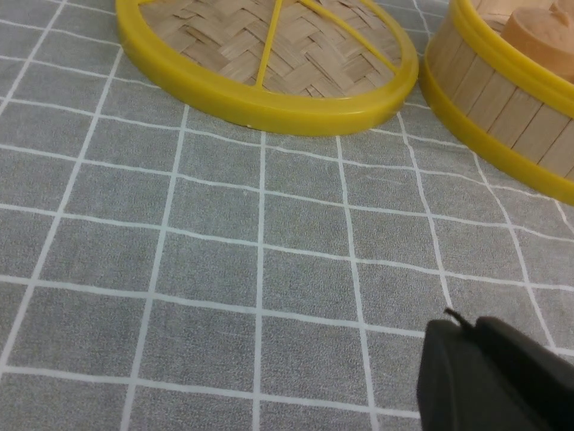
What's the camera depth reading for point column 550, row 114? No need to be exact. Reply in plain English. About 34 centimetres from the camera.
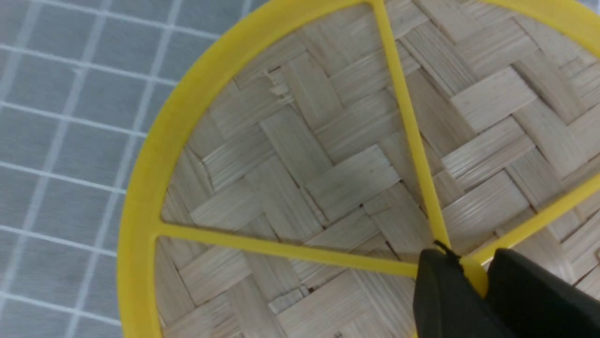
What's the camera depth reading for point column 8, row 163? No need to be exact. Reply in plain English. About 29 centimetres from the camera.
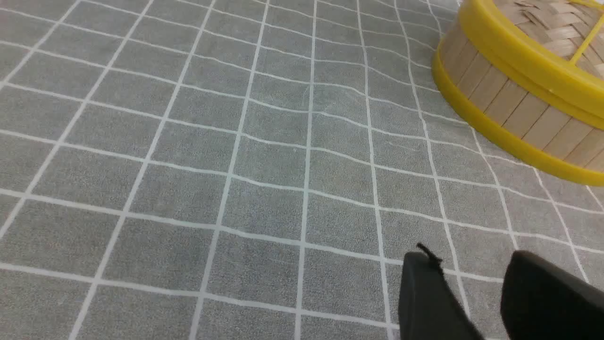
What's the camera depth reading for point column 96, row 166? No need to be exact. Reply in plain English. About 24 centimetres from the camera.
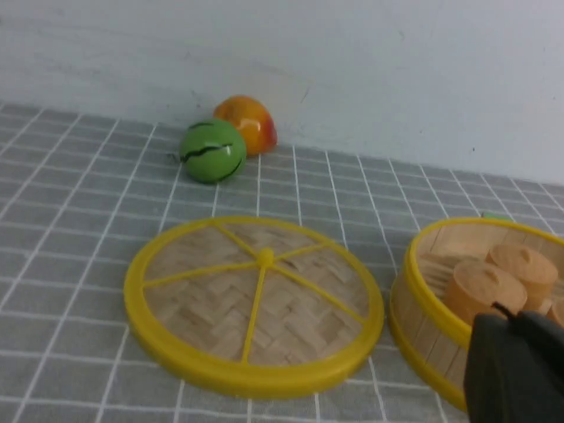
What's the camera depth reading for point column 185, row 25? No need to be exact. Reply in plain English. About 67 centimetres from the camera.
